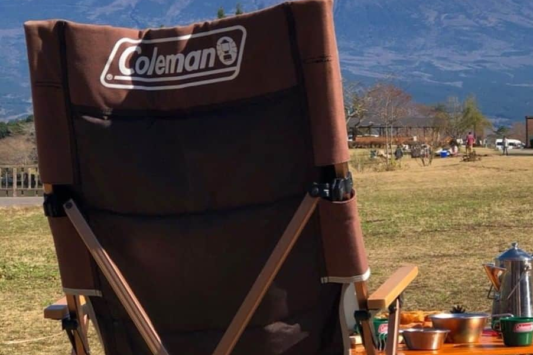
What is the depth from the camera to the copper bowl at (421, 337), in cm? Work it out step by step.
Opposite edges: (401, 335), (447, 335)
Actual span across the view ~ 14.4 cm
Span in pixels = 447 - 401 = 46 px
Focal length ~ 1000 px
Distance = focal length * actual span / span in pixels = 1000 * 14.4 / 46 = 313.0 cm
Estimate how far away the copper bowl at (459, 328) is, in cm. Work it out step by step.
Opposite edges: (429, 317), (487, 317)
Actual span across the view ~ 18.7 cm
Span in pixels = 487 - 429 = 58 px
Distance = focal length * actual span / span in pixels = 1000 * 18.7 / 58 = 322.4 cm
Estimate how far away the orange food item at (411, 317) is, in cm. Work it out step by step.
Opposite edges: (399, 317), (426, 315)
Actual span across the view ~ 9.5 cm
Span in pixels = sqrt((426 - 399)**2 + (317 - 315)**2) = 27 px
Distance = focal length * actual span / span in pixels = 1000 * 9.5 / 27 = 351.9 cm
